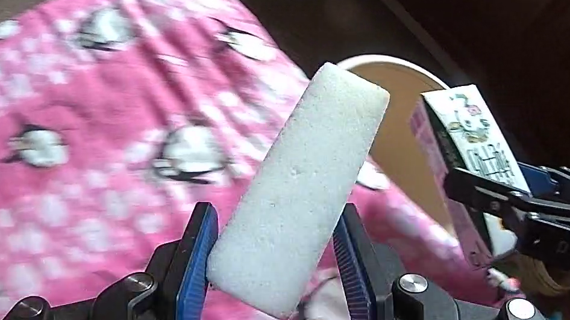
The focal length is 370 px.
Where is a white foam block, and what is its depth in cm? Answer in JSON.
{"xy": [300, 184], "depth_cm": 10.8}
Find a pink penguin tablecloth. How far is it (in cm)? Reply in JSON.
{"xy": [38, 154], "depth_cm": 22.7}
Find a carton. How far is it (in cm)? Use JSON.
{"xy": [472, 147], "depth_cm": 20.4}
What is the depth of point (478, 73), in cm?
103.6
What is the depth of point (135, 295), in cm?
7.0
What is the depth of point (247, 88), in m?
0.289
